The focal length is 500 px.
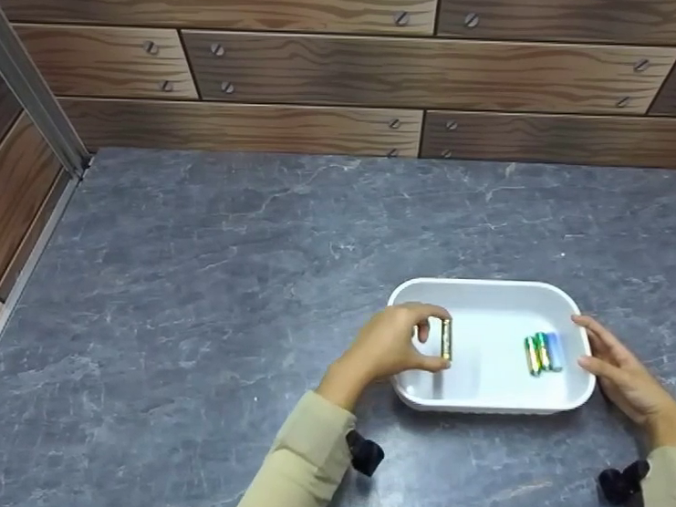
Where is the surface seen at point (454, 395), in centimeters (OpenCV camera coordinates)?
(14.7, 17.8, 62.5)

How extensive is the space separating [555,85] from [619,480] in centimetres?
53.3

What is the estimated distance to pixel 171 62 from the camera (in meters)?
0.73

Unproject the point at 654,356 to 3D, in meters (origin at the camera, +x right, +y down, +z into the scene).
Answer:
(0.426, 0.139, 0.644)

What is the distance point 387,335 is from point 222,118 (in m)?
0.49

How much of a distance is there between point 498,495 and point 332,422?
9.35 inches

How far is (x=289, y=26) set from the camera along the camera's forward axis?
666 millimetres

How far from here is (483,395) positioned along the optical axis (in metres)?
0.62

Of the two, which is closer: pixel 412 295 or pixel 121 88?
pixel 412 295

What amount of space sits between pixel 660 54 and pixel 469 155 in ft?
1.04

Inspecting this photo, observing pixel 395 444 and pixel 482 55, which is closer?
pixel 395 444

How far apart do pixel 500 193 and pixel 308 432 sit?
0.52 m

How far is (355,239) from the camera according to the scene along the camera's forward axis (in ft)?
2.50

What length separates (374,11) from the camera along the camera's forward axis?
0.64 meters

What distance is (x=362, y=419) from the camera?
614 mm

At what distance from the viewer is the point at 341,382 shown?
0.50m

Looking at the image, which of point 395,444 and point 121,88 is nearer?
point 395,444

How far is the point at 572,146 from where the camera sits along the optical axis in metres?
0.81

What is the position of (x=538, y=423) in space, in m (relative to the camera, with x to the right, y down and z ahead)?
(0.247, 0.208, 0.604)

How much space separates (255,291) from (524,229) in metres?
0.42

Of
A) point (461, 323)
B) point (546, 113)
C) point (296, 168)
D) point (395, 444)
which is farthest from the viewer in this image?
point (296, 168)

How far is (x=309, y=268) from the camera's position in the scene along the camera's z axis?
73.5cm

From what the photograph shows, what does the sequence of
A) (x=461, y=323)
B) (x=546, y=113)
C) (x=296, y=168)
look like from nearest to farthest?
(x=461, y=323), (x=546, y=113), (x=296, y=168)
